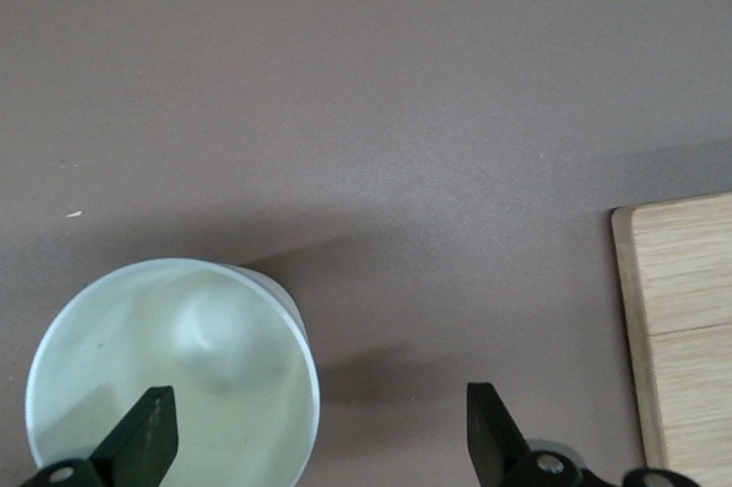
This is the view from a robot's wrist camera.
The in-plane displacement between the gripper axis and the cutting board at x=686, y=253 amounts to 14.6 cm right and 4.0 cm up.
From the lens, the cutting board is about 19.8 cm away.
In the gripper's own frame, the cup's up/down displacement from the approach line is 0.5 cm up.
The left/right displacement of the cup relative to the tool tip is 4.7 cm left.
